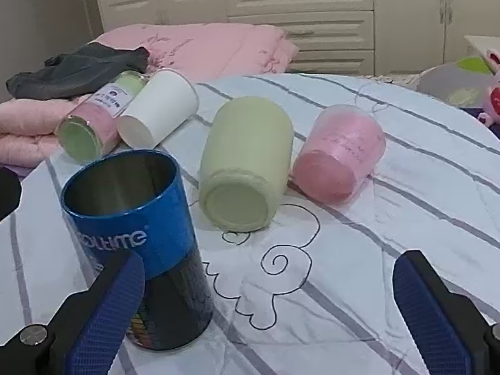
- Against the white cup located at (169, 98), is the green-lidded jar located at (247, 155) positioned right or left in this shot?
a) left b) right
- b)
- Is the white cup located at (169, 98) narrow enough for the robot's fingers, which open to 1 in?
a) Yes b) No
- b)
- Is the width of the green-lidded jar greater than 2 in?
a) Yes b) No
- a)
- The blue cup located at (155, 218) stays put; if you carried the pink cup located at (346, 141) there, would you move it right or left across the image?
a) right b) left
- b)
- Tell me whether the blue cup located at (155, 218) has to head closer to the camera or farther from the camera to reach the green-lidded jar.
a) farther b) closer
- a)
- In this gripper camera view, is the pink cup located at (346, 141) too wide to fit between fingers that open to 0.95 in?
a) Yes b) No
- a)
- relative to the white cup located at (169, 98), is the green-lidded jar down or up in the photo
a) up b) down
- b)
